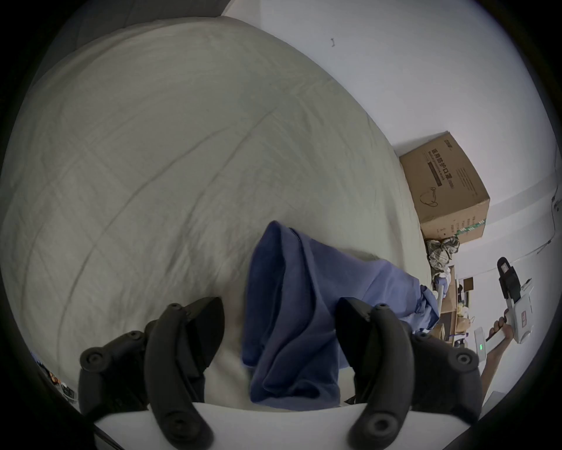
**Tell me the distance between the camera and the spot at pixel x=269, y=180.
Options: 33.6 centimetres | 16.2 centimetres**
16.2 centimetres

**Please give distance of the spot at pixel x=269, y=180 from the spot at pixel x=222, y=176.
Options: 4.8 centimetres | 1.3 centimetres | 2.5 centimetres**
4.8 centimetres

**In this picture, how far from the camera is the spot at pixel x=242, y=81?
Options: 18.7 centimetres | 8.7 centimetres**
18.7 centimetres

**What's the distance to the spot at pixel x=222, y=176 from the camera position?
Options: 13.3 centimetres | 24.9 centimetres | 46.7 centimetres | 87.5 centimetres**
13.3 centimetres

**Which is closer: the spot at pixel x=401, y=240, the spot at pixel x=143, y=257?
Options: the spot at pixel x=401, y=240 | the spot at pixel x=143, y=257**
the spot at pixel x=143, y=257

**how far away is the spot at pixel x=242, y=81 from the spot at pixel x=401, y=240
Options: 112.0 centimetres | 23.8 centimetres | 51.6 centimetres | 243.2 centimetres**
51.6 centimetres

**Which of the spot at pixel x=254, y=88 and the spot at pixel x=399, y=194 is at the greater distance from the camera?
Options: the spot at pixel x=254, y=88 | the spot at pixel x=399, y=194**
the spot at pixel x=399, y=194

